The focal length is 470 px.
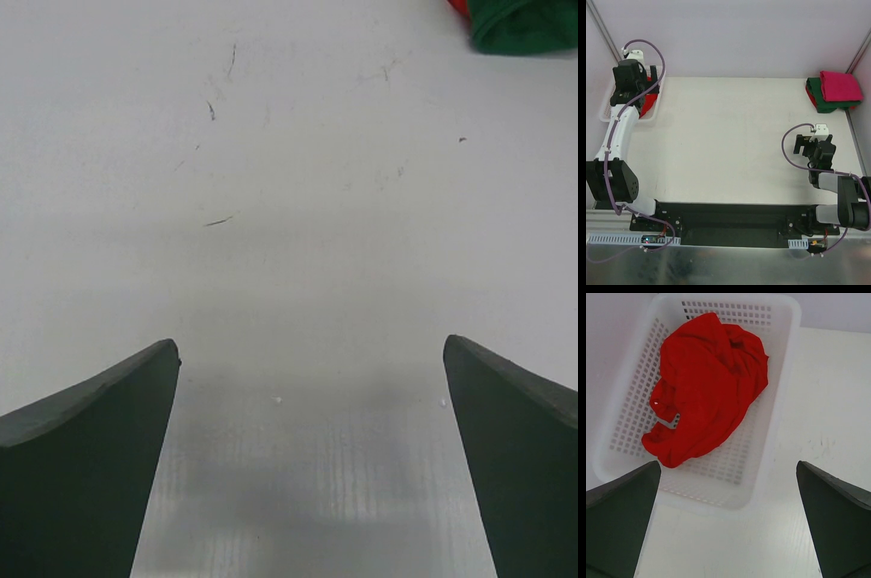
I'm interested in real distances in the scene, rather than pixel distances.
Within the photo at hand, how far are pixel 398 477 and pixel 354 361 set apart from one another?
0.049 meters

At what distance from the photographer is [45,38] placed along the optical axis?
0.276 meters

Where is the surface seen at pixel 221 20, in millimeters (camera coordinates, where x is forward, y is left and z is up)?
(282, 40, 160)

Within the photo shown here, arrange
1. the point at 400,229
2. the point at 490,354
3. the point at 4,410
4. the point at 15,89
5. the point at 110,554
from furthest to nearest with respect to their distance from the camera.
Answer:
the point at 15,89 → the point at 400,229 → the point at 4,410 → the point at 490,354 → the point at 110,554

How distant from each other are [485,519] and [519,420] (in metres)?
0.038

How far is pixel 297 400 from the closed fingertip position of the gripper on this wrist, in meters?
0.053

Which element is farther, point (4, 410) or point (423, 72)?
point (423, 72)

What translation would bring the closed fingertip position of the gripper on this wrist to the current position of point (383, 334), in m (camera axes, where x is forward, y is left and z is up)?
(0.056, -0.035, 0.000)

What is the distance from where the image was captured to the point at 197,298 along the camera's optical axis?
212 mm

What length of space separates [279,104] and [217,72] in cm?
4.2

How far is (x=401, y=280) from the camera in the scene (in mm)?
215

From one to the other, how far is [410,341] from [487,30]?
0.190 meters

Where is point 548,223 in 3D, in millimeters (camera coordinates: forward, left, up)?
(227, -130, 33)

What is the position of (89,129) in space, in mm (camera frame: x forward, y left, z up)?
(250, 104, 83)

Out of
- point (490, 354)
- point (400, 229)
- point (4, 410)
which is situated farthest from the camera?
point (400, 229)

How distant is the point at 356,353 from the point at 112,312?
108mm

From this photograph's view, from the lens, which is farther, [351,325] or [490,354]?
[351,325]

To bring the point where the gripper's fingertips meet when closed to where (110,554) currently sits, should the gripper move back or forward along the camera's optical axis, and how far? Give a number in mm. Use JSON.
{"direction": "back", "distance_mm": 46}

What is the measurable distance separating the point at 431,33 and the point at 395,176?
110 millimetres

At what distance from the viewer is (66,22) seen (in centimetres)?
28.2

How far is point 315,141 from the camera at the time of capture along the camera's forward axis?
24.7cm

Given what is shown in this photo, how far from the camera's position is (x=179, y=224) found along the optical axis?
0.227 m

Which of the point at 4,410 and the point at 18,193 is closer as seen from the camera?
the point at 4,410

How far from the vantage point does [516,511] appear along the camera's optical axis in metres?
0.097

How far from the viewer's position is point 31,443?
0.251ft

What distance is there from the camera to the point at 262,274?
0.217 m

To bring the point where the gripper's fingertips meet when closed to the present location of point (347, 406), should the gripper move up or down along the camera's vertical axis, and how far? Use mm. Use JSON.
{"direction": "down", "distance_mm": 29}
